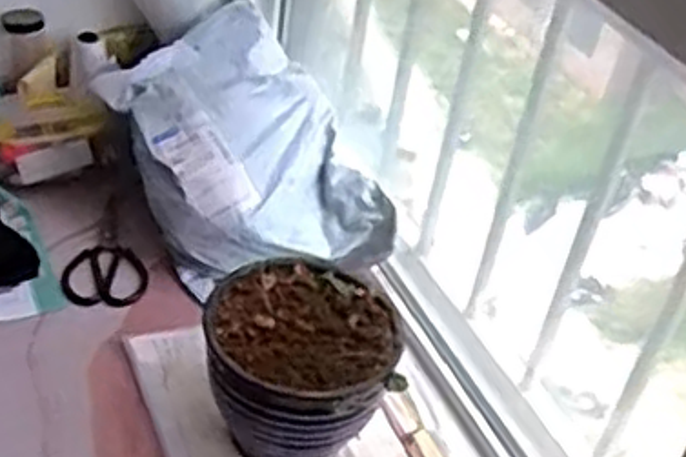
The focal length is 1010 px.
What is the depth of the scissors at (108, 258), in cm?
122.8
